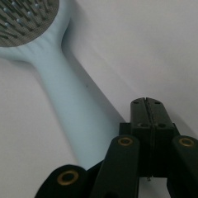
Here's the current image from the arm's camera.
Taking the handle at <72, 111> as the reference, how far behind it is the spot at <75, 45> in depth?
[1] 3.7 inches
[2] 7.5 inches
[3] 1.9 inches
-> 3
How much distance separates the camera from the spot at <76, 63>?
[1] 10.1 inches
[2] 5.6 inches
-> 2
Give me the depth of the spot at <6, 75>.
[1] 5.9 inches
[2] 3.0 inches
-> 1
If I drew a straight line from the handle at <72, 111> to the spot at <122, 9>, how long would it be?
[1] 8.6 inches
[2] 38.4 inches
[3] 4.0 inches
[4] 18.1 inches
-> 3
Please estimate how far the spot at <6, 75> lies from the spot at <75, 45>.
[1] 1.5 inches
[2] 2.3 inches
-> 2
